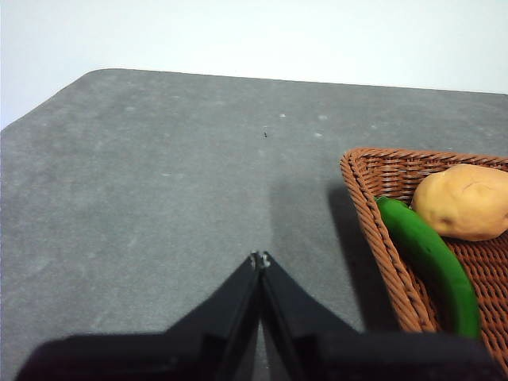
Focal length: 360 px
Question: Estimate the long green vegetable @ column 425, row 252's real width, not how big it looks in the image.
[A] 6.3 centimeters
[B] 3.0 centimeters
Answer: [B]

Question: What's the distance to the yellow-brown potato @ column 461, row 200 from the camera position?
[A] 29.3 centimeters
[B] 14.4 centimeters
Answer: [A]

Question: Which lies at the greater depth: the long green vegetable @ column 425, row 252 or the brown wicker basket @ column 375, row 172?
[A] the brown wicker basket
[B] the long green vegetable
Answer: [A]

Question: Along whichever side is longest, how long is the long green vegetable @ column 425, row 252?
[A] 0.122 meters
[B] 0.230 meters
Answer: [A]

